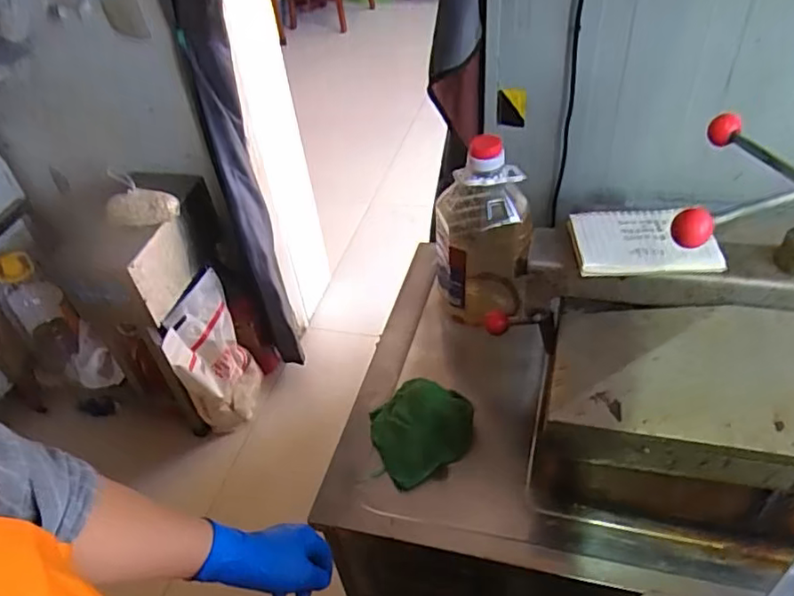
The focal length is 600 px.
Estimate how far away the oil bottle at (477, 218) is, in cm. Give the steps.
Opposite edges: (484, 133), (484, 325)
Physical size ≈ 27.4 cm
Size in pixels = 325 - 133 = 192 px
Depth = focal length * physical size / size in pixels = 600 * 27.4 / 192 = 85.6 cm
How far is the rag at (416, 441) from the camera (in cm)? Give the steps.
Opposite edges: (382, 468), (473, 405)
Physical size ≈ 13.9 cm
Size in pixels = sqrt((473 - 382)^2 + (468 - 405)^2) = 111 px
Depth = focal length * physical size / size in pixels = 600 * 13.9 / 111 = 75.1 cm
